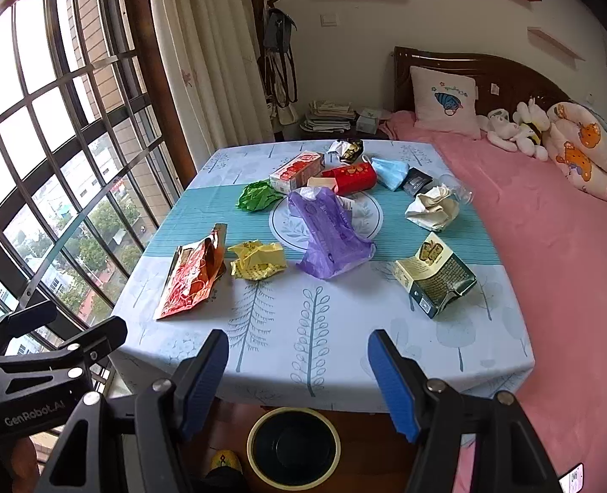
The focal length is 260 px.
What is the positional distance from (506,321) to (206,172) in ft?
2.424

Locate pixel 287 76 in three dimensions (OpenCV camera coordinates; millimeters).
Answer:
(-78, -887, 1136)

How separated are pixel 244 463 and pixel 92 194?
100.8cm

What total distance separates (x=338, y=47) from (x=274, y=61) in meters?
0.459

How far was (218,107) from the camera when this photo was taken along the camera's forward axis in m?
0.778

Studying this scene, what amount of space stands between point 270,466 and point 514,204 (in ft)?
3.775

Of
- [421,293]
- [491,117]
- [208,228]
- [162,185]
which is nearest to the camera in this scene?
[421,293]

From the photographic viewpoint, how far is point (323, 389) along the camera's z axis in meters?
0.262

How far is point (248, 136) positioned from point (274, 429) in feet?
3.541

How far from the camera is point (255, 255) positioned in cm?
35.2

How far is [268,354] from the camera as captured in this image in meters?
0.290

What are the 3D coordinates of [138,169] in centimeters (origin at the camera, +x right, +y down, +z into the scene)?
(-57.5, -28.4, 75.1)

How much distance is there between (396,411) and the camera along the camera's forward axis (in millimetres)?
79

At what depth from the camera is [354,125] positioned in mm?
1227

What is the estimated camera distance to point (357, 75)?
1271mm

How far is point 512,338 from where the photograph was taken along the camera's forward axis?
9.88 inches

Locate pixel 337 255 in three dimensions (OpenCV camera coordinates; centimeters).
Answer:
(4.4, 1.2, 33.4)

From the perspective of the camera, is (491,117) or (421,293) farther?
(491,117)

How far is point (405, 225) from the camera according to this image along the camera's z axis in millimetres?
425

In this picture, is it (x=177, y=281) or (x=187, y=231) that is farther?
(x=187, y=231)

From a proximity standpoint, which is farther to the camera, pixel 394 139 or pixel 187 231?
pixel 394 139

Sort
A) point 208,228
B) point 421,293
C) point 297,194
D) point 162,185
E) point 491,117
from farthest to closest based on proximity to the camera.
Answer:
1. point 491,117
2. point 162,185
3. point 208,228
4. point 297,194
5. point 421,293

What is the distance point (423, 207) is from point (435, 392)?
0.353 meters
